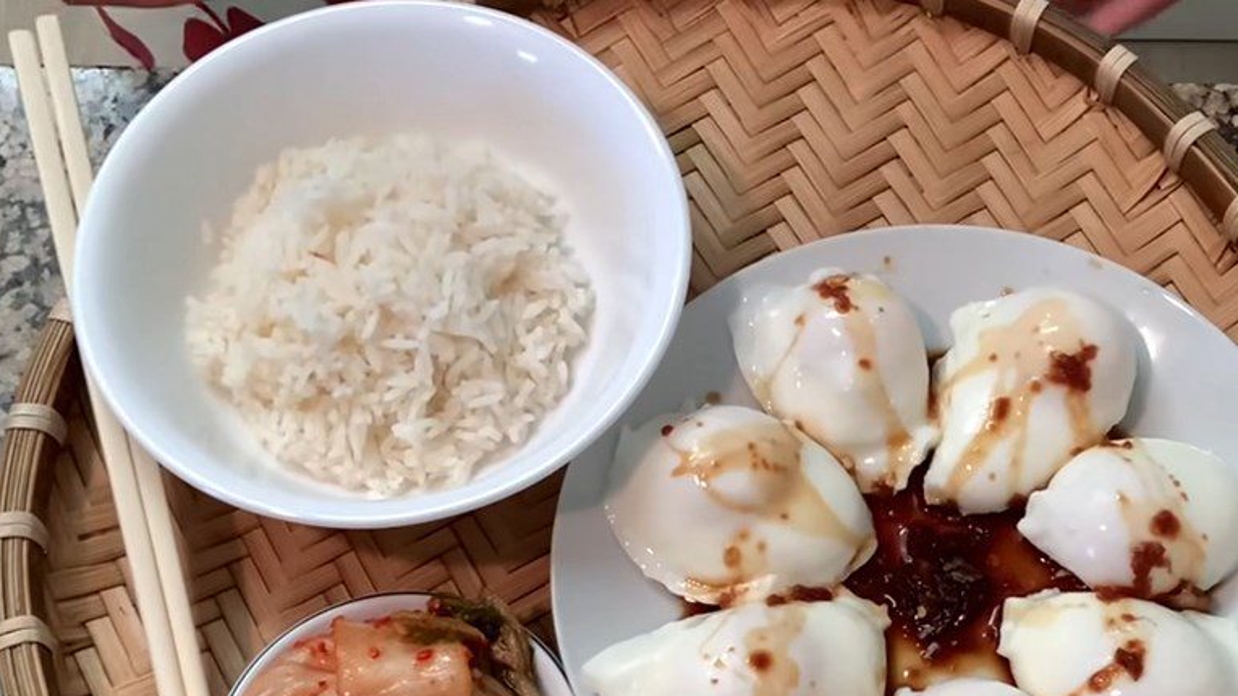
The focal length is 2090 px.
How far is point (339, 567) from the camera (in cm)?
51.5
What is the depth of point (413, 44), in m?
0.53
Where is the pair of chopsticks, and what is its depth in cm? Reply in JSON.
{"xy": [138, 505], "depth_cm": 50.0}
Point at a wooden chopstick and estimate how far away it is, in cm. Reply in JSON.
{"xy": [149, 483], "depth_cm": 50.1}
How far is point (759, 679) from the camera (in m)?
0.47
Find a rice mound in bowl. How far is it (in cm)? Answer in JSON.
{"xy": [392, 311], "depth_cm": 49.3}
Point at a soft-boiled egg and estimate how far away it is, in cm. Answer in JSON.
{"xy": [748, 680], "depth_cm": 46.8}
